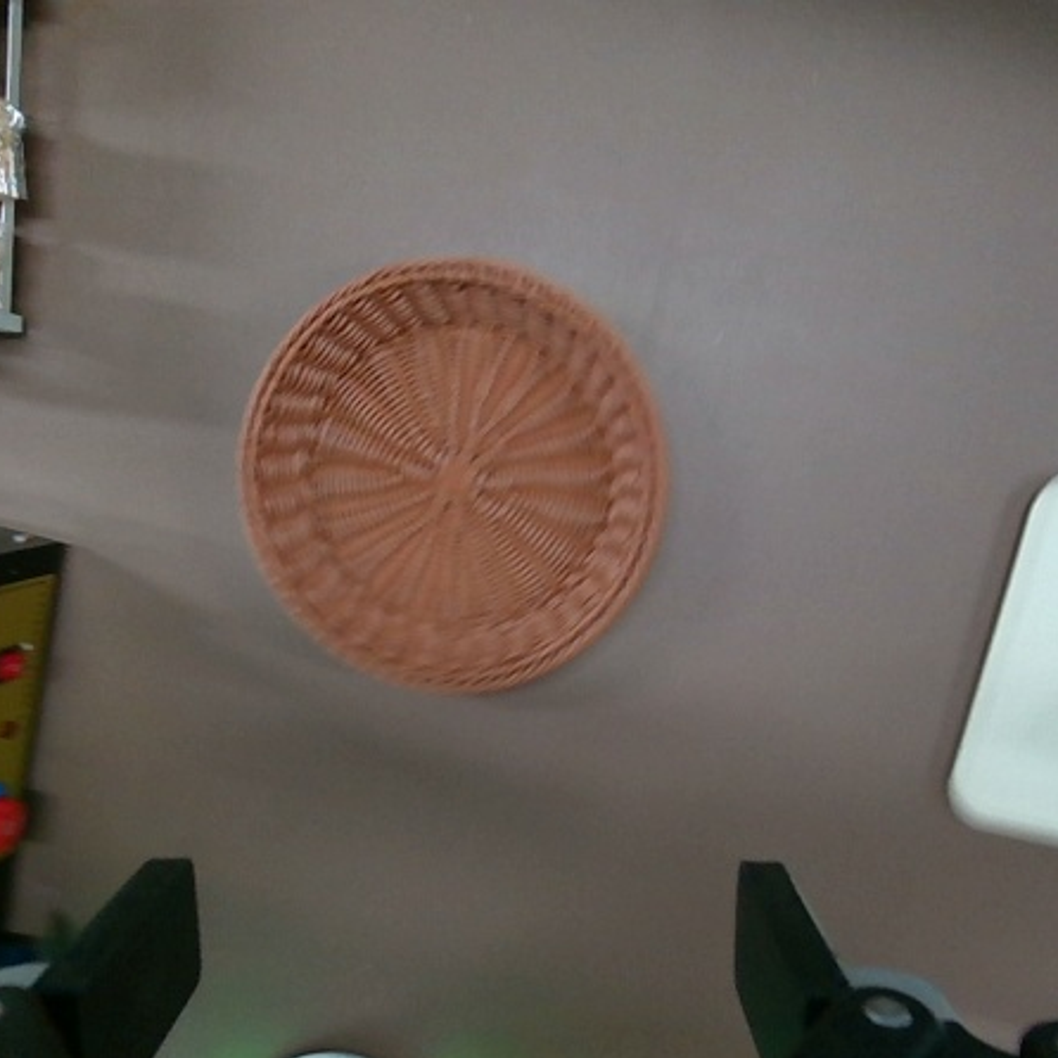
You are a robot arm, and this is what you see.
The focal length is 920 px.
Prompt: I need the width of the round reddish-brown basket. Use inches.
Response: 11.5 inches.

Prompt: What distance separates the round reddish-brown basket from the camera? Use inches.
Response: 26.2 inches.

